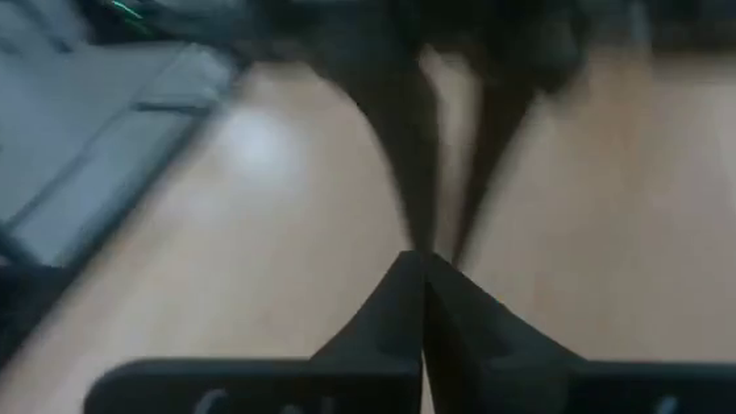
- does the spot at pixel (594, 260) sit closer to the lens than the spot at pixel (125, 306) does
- yes
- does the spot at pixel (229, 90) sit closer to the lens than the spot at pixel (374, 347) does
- no
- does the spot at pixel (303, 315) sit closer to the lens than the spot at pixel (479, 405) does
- no
